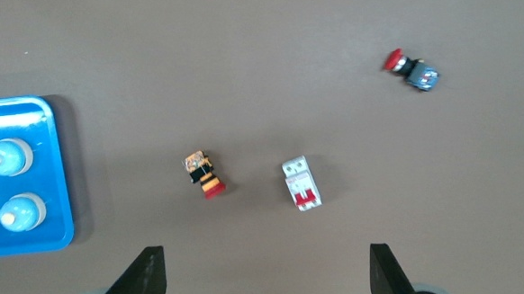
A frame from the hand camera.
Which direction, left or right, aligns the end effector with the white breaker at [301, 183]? right
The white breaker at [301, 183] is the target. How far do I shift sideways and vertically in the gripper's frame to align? 1.2 inches right, 2.7 inches down
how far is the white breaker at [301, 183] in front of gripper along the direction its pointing 13.7 inches
